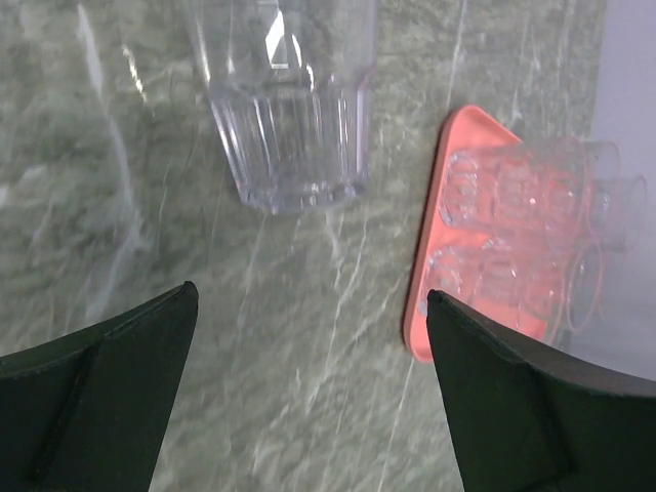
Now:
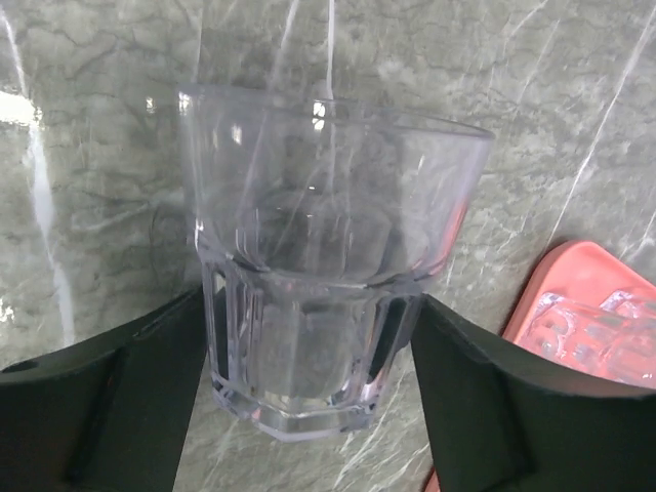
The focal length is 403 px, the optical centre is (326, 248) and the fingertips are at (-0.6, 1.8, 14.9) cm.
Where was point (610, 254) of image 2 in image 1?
[492, 118]
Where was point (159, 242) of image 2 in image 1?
[177, 101]
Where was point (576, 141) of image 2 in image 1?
[447, 31]
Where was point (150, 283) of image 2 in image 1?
[176, 134]
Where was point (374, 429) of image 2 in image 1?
[355, 268]
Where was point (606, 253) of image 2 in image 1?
[488, 116]
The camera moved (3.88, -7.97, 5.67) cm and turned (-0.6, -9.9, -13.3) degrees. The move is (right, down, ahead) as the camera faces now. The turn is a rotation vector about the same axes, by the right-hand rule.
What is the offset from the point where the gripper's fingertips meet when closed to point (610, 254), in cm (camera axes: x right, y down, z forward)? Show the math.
In image 1: (492, 118)
Lens distortion: small
With the camera's turn undone = (492, 118) rotated by (0.6, 9.9, 13.3) degrees = (611, 155)
Shift in y = 155 - 254 = -99 px
Pixels from centre = 155 - 248 = -93 px
Depth = (focal length * move down - pixels from centre * move ahead) / shift = (403 * (-7.97) - (-93) * 5.67) / (-99) = (-3211.91 - (-527.31)) / (-99) = -2684.6 / (-99) = 27.1 cm
Right of the camera ≈ 19.4 cm
Down from the camera ≈ 0.4 cm
From the fingertips = (right, down, depth) - fingertips = (19.4, 0.4, 27.1) - (-0.6, 1.8, 14.9) = (20.0, -1.4, 12.2) cm
Between the fingers? no
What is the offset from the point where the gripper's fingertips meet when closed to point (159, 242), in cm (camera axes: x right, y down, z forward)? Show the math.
In image 1: (177, 101)
Lens distortion: small
With the camera's turn undone = (177, 101) rotated by (0.6, 9.9, 13.3) degrees = (287, 81)
Shift in y = 81 - 242 = -161 px
Pixels from centre = 81 - 248 = -167 px
Depth = (focal length * move down - pixels from centre * move ahead) / shift = (403 * (-7.97) - (-167) * 5.67) / (-161) = (-3211.91 - (-946.89)) / (-161) = -2265.02 / (-161) = 14.1 cm
Right of the camera = (x - centre x) * depth / focal length = (159 - 326) * 14.1 / 403 = -5.8 cm
Down from the camera = (y - centre y) * depth / focal length = (242 - 248) * 14.1 / 403 = -0.2 cm
From the fingertips = (right, down, depth) - fingertips = (-5.8, -0.2, 14.1) - (-0.6, 1.8, 14.9) = (-5.2, -2.0, -0.8) cm
Between the fingers? no
